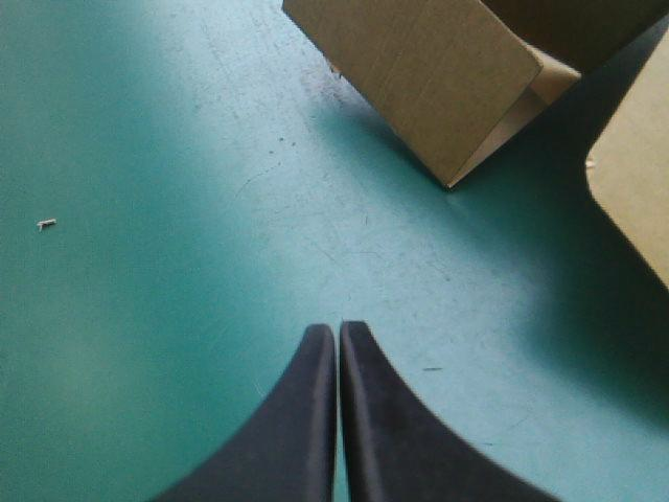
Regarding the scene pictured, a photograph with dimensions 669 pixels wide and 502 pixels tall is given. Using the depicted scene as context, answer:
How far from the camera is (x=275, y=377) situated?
10.45 inches

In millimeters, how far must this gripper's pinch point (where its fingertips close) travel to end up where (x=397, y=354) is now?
154

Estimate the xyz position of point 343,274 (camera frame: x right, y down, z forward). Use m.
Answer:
(0.007, 0.028, 0.295)

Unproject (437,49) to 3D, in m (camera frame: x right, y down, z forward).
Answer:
(0.056, -0.093, 0.274)

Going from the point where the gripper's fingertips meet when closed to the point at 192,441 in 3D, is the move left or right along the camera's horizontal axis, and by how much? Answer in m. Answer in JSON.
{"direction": "left", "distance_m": 0.068}

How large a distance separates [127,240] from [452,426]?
21.8cm

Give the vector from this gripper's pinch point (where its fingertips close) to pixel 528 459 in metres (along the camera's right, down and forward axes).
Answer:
(0.087, 0.073, 0.113)

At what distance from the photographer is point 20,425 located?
0.867 ft

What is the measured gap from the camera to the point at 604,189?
8.24 inches

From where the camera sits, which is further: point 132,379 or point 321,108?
point 321,108

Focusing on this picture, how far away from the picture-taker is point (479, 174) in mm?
327

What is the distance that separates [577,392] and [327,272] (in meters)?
0.139

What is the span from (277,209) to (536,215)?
156mm

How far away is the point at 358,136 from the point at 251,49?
0.135m

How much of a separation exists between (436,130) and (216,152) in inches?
6.08

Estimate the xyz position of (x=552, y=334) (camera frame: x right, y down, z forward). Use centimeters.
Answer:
(11.3, 5.5, 26.4)

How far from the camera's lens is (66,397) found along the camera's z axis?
270mm

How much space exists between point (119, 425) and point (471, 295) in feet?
0.632

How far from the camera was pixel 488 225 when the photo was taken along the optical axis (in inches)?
11.99

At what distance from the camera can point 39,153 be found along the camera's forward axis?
377 millimetres

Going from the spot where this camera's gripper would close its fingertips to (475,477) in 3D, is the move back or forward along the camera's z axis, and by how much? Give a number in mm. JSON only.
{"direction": "back", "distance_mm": 59}

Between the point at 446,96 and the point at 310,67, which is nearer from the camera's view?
the point at 446,96

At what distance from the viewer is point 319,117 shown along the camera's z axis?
37.1 centimetres

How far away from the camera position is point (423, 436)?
0.237ft
